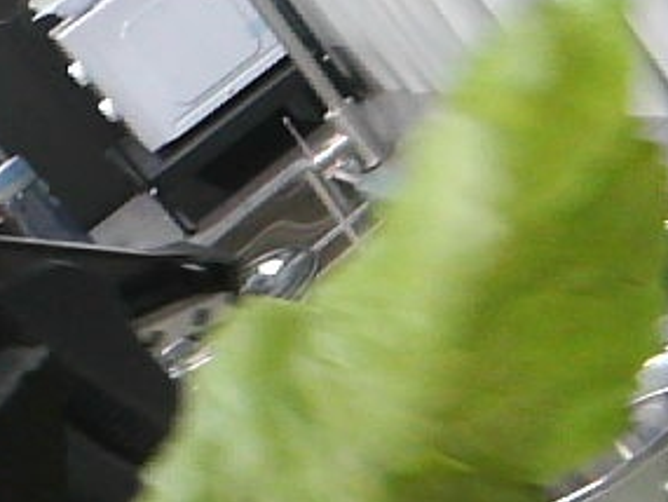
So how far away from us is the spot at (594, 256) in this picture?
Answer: 11.8 cm.
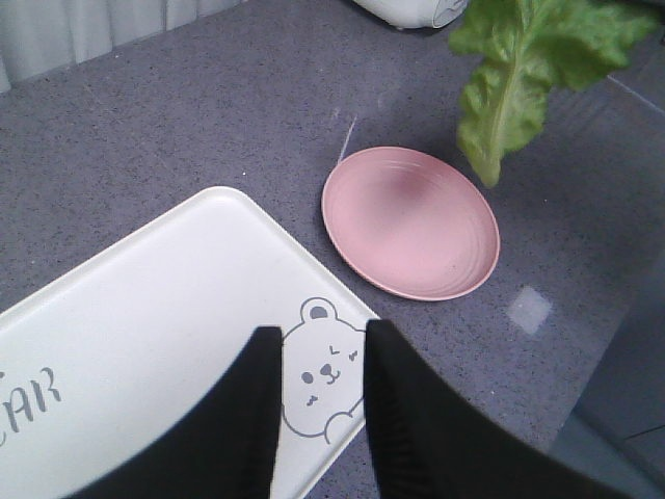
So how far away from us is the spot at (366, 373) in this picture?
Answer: 11.4 cm.
